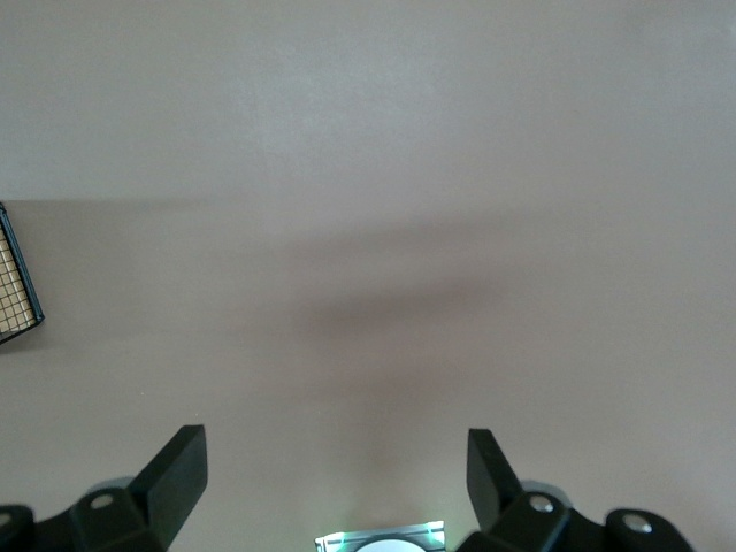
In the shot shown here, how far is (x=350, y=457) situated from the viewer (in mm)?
637

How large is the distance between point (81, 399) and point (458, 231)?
1.818ft

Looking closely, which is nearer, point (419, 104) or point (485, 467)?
point (485, 467)

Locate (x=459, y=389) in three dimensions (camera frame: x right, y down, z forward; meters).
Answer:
(0.122, 0.153, 0.612)

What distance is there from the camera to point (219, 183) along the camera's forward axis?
53.0cm

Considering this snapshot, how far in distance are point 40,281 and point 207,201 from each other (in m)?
0.241

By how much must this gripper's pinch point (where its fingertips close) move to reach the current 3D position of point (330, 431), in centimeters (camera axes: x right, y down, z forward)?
(-4.6, 15.7, 46.1)

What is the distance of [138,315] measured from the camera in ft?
1.876

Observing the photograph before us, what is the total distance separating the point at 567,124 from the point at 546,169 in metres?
0.055

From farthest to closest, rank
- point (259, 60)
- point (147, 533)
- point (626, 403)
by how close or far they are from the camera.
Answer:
point (626, 403)
point (259, 60)
point (147, 533)

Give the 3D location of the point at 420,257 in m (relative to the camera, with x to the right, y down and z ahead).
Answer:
(0.062, -0.026, 0.560)

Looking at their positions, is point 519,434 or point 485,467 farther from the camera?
point 519,434

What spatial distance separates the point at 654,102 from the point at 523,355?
34.6 cm

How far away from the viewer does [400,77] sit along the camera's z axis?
0.503 meters

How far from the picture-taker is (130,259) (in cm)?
55.2

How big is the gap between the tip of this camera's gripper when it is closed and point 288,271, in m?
0.413

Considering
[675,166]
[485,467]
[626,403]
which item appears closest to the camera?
[485,467]

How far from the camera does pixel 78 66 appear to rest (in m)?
0.492

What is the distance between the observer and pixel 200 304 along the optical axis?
1.868 feet

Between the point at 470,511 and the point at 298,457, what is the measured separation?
275 mm

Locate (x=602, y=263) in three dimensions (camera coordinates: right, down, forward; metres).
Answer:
(0.297, -0.018, 0.569)

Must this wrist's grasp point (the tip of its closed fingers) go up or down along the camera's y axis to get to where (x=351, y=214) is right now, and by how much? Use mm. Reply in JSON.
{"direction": "up", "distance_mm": 137}

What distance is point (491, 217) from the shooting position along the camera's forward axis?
549 mm

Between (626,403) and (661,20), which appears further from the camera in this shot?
(626,403)

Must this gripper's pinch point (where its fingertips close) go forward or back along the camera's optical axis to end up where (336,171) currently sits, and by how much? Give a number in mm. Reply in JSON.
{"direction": "forward", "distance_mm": 366}

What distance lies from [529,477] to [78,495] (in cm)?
66.2

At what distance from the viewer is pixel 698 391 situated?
2.043 feet
